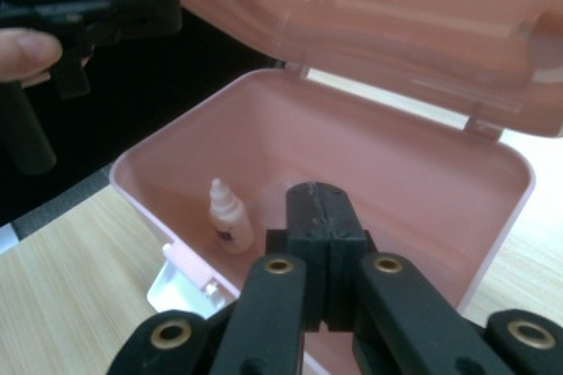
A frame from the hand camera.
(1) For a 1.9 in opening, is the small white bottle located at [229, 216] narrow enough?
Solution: Yes
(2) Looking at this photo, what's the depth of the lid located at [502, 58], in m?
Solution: 0.174 m
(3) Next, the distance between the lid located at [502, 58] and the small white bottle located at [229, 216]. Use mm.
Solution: 208 mm
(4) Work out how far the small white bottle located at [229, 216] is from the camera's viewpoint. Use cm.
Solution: 27.6 cm
